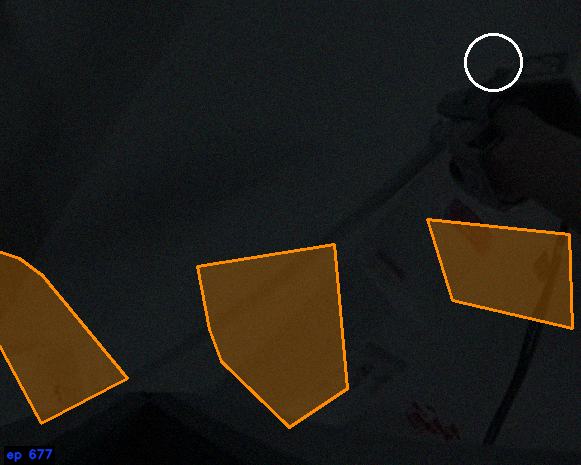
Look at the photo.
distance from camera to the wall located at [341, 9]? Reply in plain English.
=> Close to 51.2 cm.
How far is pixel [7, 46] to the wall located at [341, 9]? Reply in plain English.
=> Roughly 65.6 cm.
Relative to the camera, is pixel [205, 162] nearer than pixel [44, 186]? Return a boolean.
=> True
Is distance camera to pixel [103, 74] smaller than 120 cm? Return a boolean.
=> True
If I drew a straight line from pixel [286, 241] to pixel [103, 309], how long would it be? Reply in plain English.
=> Looks like 38.7 cm.
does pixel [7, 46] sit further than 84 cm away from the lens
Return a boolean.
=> False
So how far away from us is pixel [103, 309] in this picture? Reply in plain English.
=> Somewhere near 59.3 cm.
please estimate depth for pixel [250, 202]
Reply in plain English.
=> I'd say 60.5 cm.
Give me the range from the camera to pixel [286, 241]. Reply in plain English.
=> About 67.7 cm.
